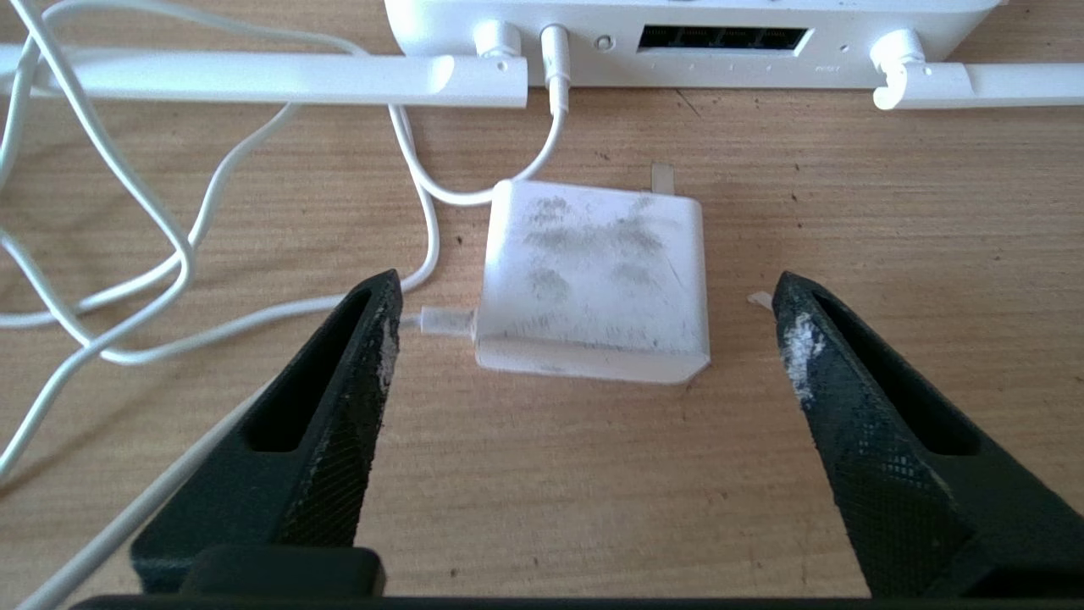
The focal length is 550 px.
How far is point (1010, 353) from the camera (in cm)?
17.1
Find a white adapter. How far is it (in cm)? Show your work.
Position in the image: (593, 310)
Edges: (484, 273), (705, 293)
Span in the image = √((705 − 484)² + (293 − 273)²) = 222 px
True span ≈ 5.4 cm
Distance from the camera = focal length × true span ÷ span in the image = 550 × 5.4 ÷ 222 = 13.4 cm
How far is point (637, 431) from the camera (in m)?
0.152
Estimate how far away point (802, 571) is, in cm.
13.9
